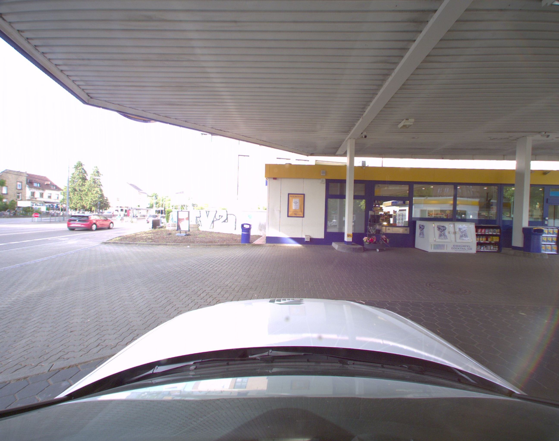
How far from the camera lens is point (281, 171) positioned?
9303mm

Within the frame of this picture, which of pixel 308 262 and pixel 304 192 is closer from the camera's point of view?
pixel 308 262

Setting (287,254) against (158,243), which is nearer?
(287,254)

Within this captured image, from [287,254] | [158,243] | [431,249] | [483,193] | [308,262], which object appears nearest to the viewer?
[308,262]

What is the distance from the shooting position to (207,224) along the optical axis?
18007mm

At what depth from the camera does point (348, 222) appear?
27.5ft

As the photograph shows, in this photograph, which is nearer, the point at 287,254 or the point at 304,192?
the point at 287,254

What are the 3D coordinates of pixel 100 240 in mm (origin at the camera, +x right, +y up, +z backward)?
(-11536, -1297, -13165)

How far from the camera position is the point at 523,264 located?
672 cm

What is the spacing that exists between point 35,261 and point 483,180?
1749 centimetres

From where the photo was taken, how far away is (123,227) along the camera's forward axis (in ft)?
82.8

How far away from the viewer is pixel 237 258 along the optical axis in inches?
274

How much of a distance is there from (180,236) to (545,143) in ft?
59.8

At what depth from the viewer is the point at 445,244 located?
8245 millimetres

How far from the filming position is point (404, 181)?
918 centimetres

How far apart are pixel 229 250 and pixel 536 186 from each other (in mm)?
13422

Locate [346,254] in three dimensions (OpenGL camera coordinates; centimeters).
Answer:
(224, -123, -744)

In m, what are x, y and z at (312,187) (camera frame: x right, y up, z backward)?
(1.29, 1.40, -9.33)

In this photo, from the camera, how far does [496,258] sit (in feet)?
24.2

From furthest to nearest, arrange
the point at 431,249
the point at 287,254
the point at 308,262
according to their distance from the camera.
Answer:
the point at 431,249 > the point at 287,254 > the point at 308,262

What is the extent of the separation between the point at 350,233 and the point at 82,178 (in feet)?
283

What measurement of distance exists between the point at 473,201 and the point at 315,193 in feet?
40.2

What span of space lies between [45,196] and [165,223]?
77.1 metres
